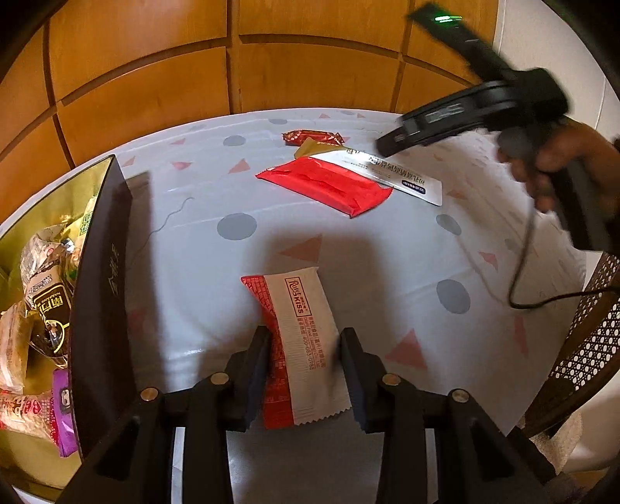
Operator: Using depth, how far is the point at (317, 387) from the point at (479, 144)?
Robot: 71 centimetres
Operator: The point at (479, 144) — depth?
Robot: 45 centimetres
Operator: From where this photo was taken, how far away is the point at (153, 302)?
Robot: 13 centimetres
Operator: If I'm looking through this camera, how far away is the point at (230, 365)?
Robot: 9 centimetres
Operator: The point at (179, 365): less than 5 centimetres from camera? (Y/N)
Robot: N
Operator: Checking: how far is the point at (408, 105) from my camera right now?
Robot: 47 centimetres
